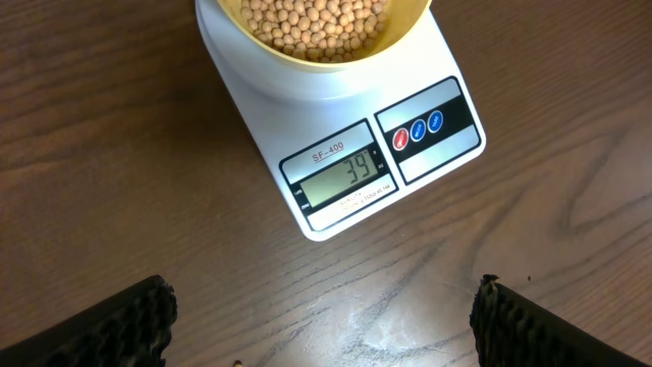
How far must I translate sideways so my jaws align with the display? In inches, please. right: 0.7 inches
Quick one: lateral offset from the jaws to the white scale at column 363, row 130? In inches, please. right: 0.9 inches
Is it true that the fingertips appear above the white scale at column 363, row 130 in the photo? no
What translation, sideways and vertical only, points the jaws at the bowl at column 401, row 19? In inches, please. right: 1.6 inches; up: 2.9 inches
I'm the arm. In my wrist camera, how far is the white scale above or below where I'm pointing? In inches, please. up: 0.2 inches
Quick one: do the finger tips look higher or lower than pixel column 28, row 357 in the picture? higher
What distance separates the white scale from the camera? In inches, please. 8.9 inches
